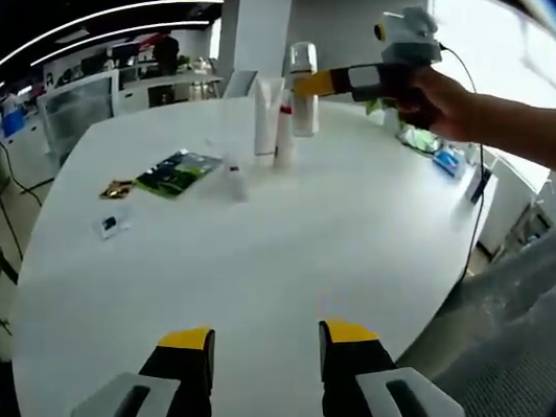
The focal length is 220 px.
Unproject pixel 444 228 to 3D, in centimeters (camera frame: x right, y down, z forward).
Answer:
(36.4, 3.6, 38.2)

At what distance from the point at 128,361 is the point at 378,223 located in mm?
408

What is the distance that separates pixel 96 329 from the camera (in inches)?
5.94

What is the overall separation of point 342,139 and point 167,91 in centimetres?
352.5

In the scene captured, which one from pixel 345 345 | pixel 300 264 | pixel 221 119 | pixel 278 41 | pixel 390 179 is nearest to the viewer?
pixel 345 345

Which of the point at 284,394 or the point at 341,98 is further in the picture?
the point at 341,98

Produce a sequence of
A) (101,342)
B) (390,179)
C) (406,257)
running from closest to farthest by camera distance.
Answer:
(101,342) < (406,257) < (390,179)

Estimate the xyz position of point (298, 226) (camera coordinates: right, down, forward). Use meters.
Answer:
(0.030, 0.026, 0.324)

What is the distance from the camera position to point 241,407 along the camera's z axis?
0.432 feet

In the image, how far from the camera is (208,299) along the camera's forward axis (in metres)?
0.214

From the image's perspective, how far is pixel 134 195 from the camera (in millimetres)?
332

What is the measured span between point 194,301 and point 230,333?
53mm

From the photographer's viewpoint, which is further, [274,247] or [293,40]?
[293,40]

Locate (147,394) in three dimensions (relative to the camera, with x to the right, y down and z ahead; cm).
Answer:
(-3.9, 5.6, 4.0)

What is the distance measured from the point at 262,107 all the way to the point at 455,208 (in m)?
0.550

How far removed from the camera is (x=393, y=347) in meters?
0.187

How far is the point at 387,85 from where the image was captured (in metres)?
0.182

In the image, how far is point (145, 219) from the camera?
0.955 feet

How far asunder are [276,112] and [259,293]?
311 millimetres

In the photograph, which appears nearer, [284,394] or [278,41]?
[284,394]

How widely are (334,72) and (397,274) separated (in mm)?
269

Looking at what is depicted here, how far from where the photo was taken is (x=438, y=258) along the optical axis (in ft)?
1.004

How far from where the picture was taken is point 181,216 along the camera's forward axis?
1.011ft
